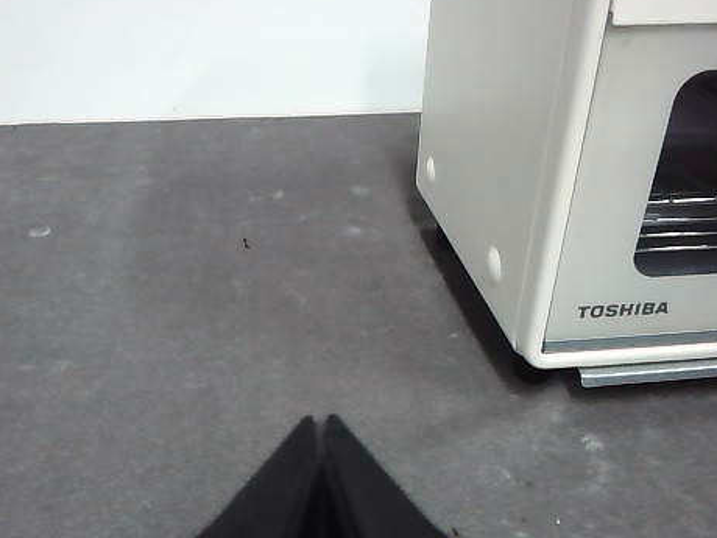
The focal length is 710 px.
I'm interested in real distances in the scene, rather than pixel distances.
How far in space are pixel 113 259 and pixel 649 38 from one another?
1.133 feet

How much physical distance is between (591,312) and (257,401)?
0.16 meters

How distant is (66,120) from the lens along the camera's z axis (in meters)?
0.72

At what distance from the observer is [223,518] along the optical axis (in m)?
0.09

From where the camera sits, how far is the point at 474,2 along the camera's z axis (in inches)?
14.18

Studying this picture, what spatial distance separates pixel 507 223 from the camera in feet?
1.10

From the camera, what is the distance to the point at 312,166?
62.2cm

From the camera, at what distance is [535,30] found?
11.43 inches

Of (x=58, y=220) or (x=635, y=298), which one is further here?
(x=58, y=220)

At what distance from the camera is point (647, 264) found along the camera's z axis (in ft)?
1.04

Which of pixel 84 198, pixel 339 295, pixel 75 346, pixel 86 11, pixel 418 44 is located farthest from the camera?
pixel 418 44

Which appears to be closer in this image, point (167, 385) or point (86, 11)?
point (167, 385)

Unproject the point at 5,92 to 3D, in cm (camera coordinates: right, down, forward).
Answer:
(-35.4, -17.7, 69.6)

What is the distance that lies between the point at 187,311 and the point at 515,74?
0.735ft

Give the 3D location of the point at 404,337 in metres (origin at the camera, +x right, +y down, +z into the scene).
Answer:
(0.025, 0.038, 0.393)

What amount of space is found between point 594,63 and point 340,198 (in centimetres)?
31.9

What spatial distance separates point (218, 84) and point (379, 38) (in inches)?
6.78

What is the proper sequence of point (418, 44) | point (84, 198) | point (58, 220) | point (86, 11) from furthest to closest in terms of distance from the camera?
point (418, 44) > point (86, 11) > point (84, 198) > point (58, 220)

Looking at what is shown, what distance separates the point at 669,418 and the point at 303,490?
28.9cm

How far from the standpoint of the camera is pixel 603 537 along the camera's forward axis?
279mm

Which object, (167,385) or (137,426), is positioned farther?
(167,385)

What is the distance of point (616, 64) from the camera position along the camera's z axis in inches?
10.27

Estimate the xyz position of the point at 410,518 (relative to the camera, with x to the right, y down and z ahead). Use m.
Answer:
(0.006, 0.030, 0.085)
